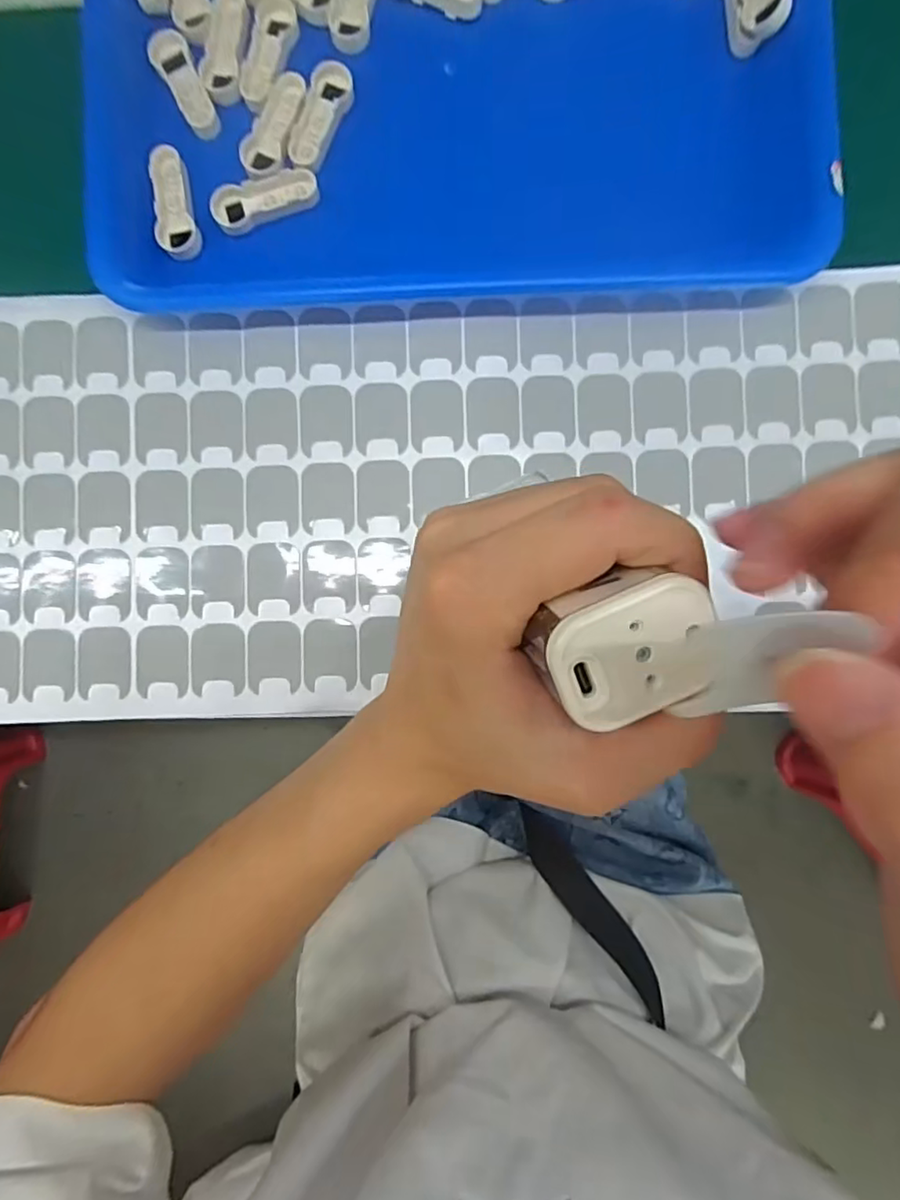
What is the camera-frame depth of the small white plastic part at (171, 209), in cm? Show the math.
Edges: (157, 146), (183, 260)
Physical size parallel to the image plane ≈ 5.6 cm
Size in the image = √((183 − 157)² + (260 − 146)²) = 117 px
Focal length ≈ 610 px
Distance from the camera = focal length × physical size / size in the image = 610 × 5.6 / 117 = 29.2 cm
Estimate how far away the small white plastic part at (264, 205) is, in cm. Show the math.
Edges: (212, 215), (318, 186)
Physical size parallel to the image plane ≈ 5.3 cm
Size in the image = √((318 − 212)² + (215 − 186)²) = 110 px
Distance from the camera = focal length × physical size / size in the image = 610 × 5.3 / 110 = 29.4 cm
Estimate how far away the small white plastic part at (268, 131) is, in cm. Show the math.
Edges: (287, 72), (254, 177)
Physical size parallel to the image plane ≈ 5.2 cm
Size in the image = √((287 − 254)² + (177 − 72)²) = 110 px
Distance from the camera = focal length × physical size / size in the image = 610 × 5.2 / 110 = 28.8 cm
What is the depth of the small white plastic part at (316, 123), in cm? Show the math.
Edges: (341, 62), (303, 168)
Physical size parallel to the image plane ≈ 5.3 cm
Size in the image = √((341 − 303)² + (168 − 62)²) = 113 px
Distance from the camera = focal length × physical size / size in the image = 610 × 5.3 / 113 = 28.6 cm
